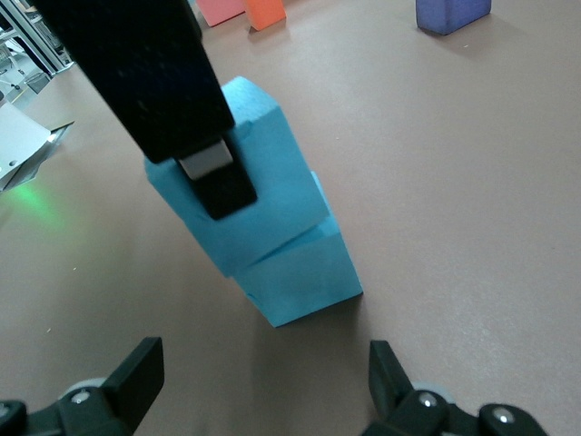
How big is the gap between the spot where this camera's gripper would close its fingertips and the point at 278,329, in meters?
0.063

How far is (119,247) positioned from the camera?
0.351m

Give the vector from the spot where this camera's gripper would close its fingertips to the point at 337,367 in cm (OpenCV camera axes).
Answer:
(3.6, 2.3, 3.2)

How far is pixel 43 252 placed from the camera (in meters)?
0.395

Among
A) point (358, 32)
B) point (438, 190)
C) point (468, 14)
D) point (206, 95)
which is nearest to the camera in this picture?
point (206, 95)

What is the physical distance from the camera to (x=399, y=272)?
223 millimetres

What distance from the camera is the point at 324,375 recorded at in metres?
0.195

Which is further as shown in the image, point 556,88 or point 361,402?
point 556,88

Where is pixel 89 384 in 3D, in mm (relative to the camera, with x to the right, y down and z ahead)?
(-145, 117, 247)

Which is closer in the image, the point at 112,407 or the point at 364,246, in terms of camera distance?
the point at 112,407

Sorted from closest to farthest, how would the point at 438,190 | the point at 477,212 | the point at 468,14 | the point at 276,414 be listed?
the point at 276,414, the point at 477,212, the point at 438,190, the point at 468,14

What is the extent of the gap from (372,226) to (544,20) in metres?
0.315

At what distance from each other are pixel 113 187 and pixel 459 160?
39.9cm

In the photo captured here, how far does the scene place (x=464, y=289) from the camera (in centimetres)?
20.1

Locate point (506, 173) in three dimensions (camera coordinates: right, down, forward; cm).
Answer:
(15.1, -3.2, 24.7)

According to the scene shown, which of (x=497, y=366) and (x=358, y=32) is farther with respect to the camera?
(x=358, y=32)

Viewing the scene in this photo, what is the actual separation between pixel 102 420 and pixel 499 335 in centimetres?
17.9

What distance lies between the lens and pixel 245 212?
6.01 inches

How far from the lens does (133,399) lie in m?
0.121

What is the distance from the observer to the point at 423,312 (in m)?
0.200

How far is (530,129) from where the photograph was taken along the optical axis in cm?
26.8

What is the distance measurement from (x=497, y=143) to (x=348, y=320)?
181 millimetres

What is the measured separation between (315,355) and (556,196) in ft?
0.594

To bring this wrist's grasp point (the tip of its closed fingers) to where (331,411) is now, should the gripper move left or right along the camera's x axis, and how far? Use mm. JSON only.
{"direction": "right", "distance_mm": 31}

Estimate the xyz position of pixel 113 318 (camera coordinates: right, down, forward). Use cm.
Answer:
(-14.6, 8.1, 28.4)

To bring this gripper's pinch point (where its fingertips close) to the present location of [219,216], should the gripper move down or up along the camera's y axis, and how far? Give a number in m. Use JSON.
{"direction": "up", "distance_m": 0.061}

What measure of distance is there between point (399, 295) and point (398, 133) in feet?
0.552
